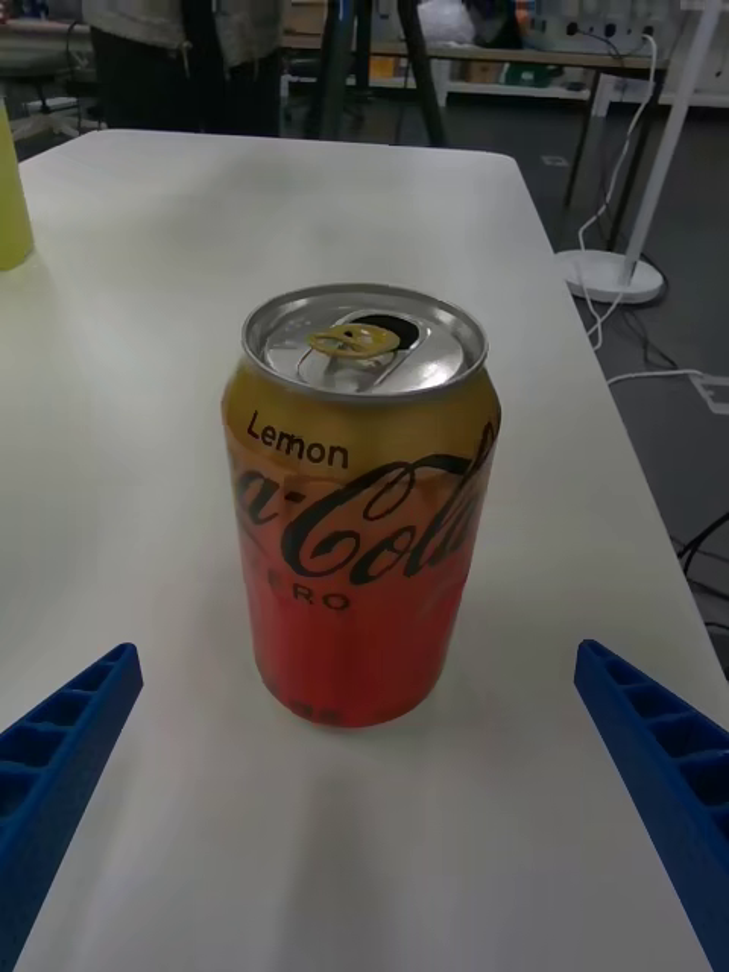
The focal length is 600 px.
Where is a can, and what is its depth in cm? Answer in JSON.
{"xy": [360, 457], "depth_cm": 11.8}
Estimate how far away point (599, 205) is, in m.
3.15
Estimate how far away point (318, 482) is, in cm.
12.1
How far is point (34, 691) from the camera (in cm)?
19.6
